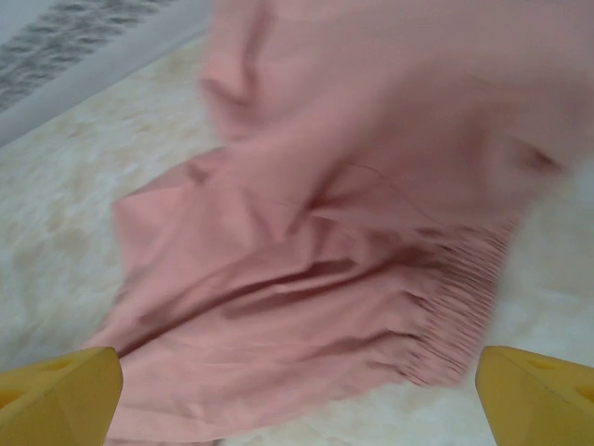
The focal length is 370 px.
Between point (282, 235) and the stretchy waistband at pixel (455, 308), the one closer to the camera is the stretchy waistband at pixel (455, 308).
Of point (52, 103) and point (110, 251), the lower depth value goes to point (110, 251).
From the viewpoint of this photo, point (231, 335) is 0.23 m away.
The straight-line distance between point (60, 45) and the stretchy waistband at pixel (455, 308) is 0.59 m.
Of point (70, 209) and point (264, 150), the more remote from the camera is point (70, 209).
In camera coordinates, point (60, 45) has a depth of 0.50 m.
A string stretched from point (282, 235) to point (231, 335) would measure 0.08 m.
